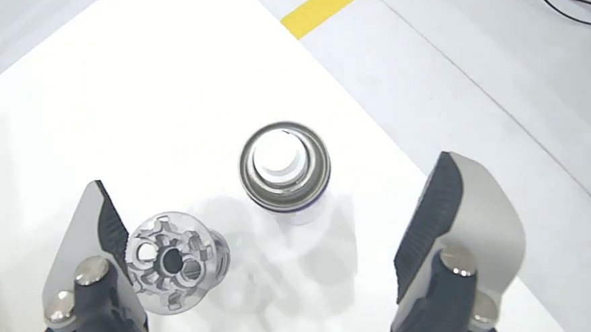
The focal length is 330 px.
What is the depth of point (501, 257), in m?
0.077
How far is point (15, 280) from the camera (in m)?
0.251
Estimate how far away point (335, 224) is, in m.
0.232
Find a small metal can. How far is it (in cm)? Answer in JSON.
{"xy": [285, 172], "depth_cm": 14.0}
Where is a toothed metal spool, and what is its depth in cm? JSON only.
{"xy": [176, 262], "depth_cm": 18.7}
